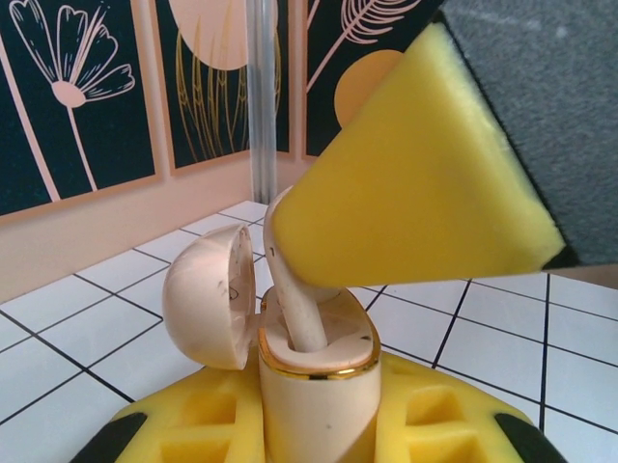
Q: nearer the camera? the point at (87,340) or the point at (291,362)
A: the point at (291,362)
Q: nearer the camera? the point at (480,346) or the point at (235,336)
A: the point at (235,336)
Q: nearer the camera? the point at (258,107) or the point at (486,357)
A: the point at (486,357)
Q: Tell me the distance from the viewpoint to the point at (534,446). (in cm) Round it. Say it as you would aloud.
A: five centimetres
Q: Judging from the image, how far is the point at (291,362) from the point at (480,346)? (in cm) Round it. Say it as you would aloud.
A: forty-three centimetres
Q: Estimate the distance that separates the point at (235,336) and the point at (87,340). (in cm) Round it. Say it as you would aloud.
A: forty-five centimetres
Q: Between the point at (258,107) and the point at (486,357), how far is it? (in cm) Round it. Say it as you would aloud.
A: sixty-four centimetres
